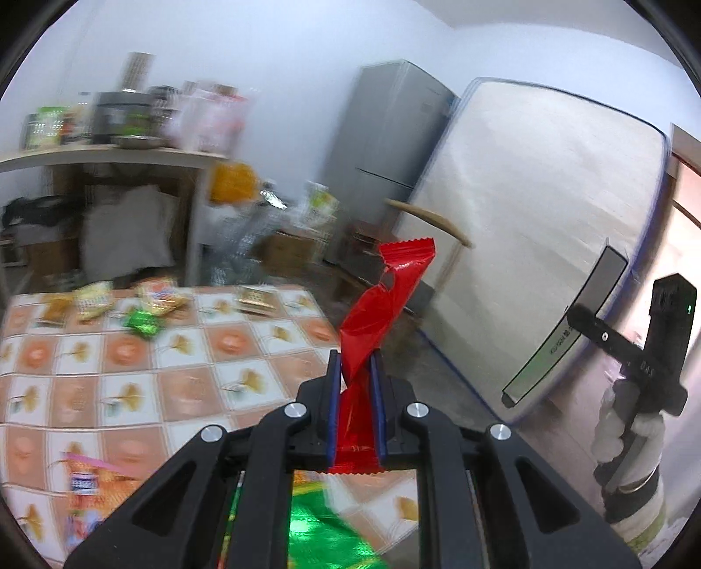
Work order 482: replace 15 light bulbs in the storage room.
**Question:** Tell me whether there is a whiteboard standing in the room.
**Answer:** Yes, there is.

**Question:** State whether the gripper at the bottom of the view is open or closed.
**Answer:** Closed on an item.

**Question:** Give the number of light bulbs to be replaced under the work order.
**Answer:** The work order calls for replacing 15 light bulbs.

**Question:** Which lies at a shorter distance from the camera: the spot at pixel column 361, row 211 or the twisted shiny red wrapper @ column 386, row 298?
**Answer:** twisted shiny red wrapper @ column 386, row 298

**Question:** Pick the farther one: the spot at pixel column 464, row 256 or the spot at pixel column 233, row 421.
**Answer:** spot at pixel column 464, row 256

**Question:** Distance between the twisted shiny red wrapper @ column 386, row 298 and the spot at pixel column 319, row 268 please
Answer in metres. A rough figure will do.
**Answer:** 1.8

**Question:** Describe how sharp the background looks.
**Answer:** Blurry and out of focus.

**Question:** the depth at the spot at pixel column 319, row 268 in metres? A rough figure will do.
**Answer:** 1.9

